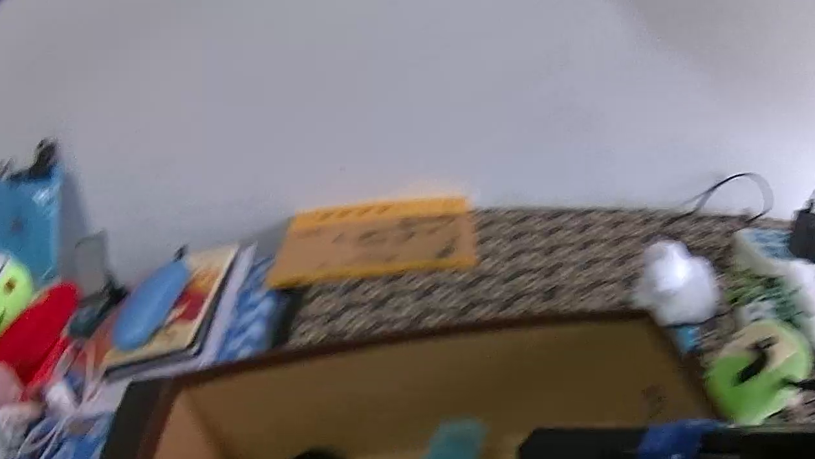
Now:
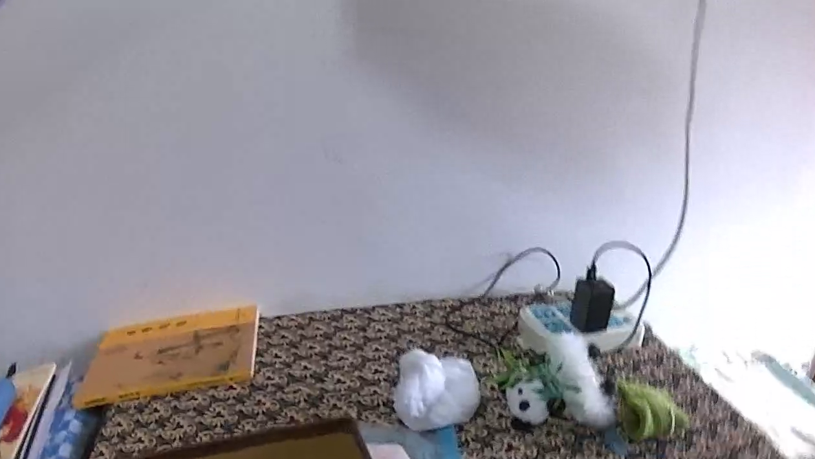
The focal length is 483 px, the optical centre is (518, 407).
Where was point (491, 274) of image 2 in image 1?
[701, 192]
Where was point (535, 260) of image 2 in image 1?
[745, 185]
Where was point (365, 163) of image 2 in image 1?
[589, 68]
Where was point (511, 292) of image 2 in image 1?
[720, 212]
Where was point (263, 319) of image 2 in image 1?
[474, 211]
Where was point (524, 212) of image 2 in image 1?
[737, 137]
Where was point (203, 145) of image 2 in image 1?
[415, 35]
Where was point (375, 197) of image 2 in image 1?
[597, 102]
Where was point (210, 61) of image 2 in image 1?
out of view
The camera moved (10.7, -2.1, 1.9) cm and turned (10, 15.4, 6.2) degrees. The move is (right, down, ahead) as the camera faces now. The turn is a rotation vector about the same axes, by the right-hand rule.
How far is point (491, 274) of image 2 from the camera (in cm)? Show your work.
In image 1: (701, 192)
Lens distortion: too large to triangulate
Depth ≈ 76.0 cm
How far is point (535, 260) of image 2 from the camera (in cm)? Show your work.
In image 1: (745, 185)
Lens distortion: too large to triangulate
Depth ≈ 77.8 cm
